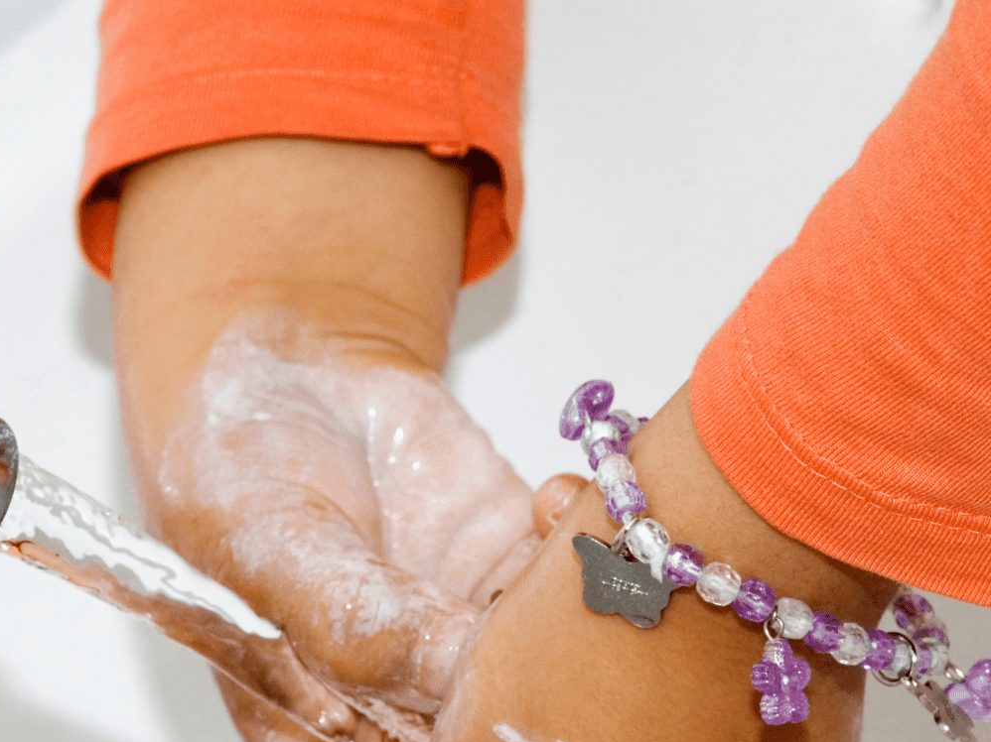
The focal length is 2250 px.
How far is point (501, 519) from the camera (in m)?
0.368
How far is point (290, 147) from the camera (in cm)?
37.4
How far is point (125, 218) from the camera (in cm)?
38.4
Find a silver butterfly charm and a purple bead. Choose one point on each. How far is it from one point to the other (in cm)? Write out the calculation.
Silver butterfly charm: at (621, 583), depth: about 29.7 cm
Purple bead: at (781, 684), depth: about 29.1 cm
Difference in the image plane: about 2.4 cm
Depth difference = 29.7 - 29.1 = 0.6 cm
Distance = sqrt(difference in the image plane^2 + depth difference^2) = sqrt(2.4^2 + 0.6^2) = 2.5 cm
